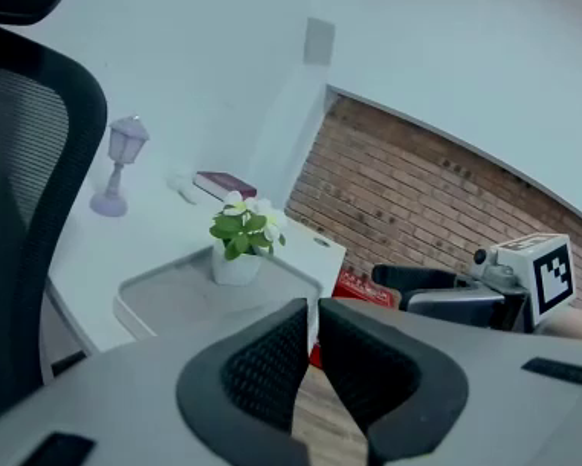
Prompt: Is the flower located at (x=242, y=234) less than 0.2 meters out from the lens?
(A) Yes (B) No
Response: B

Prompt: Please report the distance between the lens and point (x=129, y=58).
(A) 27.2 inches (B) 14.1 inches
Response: B

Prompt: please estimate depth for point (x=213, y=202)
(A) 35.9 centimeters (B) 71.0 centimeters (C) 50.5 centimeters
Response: B

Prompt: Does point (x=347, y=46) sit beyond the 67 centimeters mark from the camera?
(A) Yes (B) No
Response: A

